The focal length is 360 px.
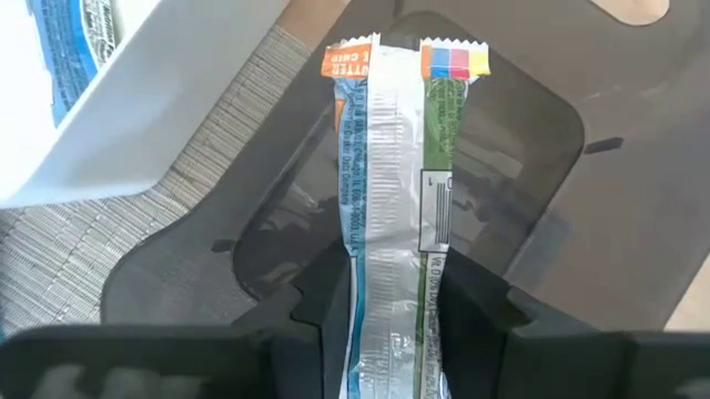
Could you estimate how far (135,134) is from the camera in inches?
5.19

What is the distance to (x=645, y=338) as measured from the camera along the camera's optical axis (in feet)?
0.115

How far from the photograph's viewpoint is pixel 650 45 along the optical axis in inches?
7.74

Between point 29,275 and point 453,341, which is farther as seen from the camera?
point 29,275

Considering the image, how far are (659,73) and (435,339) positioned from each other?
0.694ft

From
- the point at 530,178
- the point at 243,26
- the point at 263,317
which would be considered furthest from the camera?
the point at 530,178

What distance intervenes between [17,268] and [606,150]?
30.7cm

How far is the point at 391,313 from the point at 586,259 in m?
0.151

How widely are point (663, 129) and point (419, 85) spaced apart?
188 mm

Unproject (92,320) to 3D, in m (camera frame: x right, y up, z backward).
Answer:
(-0.128, -0.059, -0.174)

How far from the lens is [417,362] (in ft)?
0.285

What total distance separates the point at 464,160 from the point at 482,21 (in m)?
0.076

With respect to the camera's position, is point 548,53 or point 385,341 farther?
point 548,53

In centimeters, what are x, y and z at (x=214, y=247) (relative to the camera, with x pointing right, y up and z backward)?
(-6.9, -2.3, -17.9)

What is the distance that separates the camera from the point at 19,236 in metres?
0.175

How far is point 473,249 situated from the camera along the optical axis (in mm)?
181

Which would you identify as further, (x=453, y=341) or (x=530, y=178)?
(x=530, y=178)

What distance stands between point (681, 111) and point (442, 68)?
19.3cm

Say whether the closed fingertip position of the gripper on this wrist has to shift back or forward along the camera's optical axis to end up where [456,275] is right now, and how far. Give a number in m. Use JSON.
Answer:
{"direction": "back", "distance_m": 0.029}

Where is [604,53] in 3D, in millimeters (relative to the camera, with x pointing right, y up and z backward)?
(137, 80, -194)

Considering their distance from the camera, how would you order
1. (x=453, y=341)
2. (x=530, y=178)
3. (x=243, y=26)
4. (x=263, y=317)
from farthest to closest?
(x=530, y=178), (x=243, y=26), (x=453, y=341), (x=263, y=317)

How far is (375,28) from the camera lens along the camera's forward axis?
0.607 feet

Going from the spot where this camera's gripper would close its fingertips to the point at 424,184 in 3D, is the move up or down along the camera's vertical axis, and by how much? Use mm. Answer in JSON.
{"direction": "up", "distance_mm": 22}

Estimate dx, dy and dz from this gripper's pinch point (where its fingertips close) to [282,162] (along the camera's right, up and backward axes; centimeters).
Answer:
(-4.7, 3.8, -7.3)

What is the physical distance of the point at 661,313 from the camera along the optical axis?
0.187m

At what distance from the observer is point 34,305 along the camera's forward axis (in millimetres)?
173

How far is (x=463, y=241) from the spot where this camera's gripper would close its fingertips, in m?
0.084
